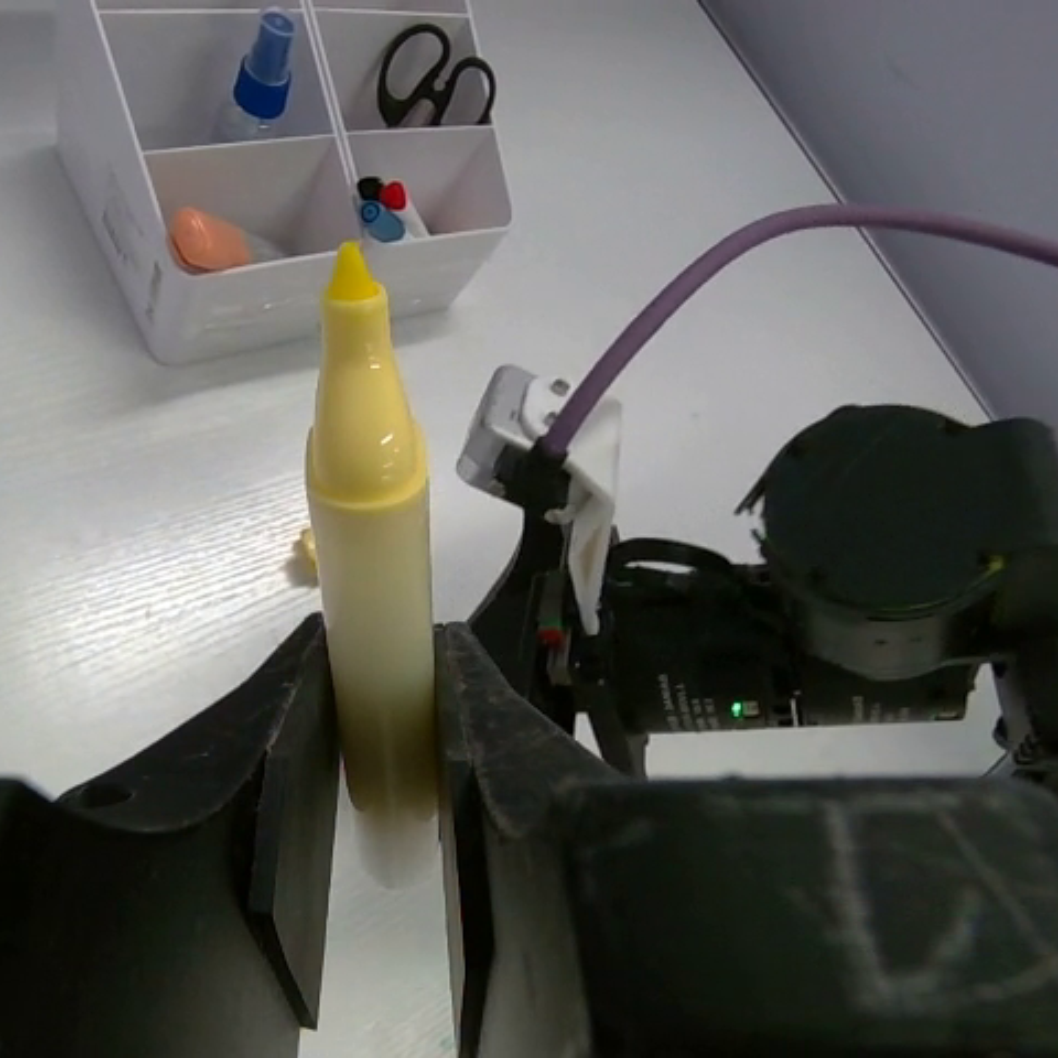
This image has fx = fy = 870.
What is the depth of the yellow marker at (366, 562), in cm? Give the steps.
Actual size ~ 1.3 cm
Endpoints: (320, 564), (428, 561)
Size in the image = sqrt((428 - 320)**2 + (564 - 561)**2) = 108 px
Distance = focal length * actual size / size in the image = 870 * 1.3 / 108 = 10.5 cm
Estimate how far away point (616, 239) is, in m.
0.588
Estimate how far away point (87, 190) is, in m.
0.409
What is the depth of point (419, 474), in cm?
9.8
